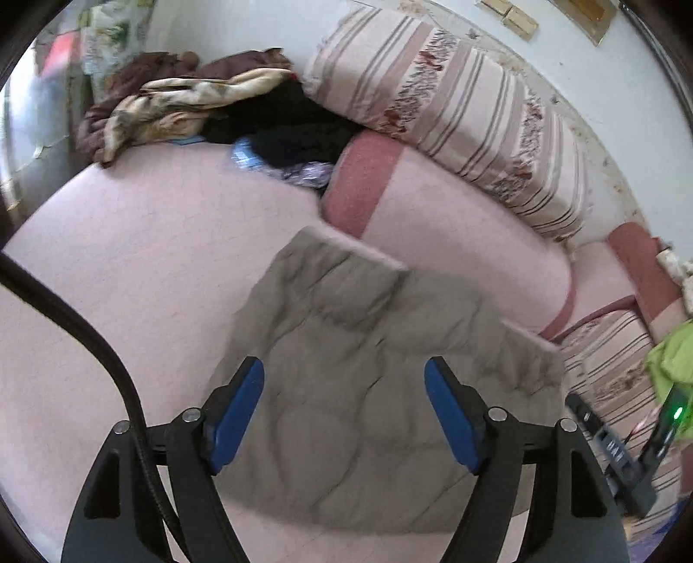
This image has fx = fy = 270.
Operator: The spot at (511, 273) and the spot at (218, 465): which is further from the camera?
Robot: spot at (511, 273)
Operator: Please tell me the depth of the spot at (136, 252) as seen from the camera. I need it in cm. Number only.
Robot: 30.1
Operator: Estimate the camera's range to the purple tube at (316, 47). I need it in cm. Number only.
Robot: Not in view
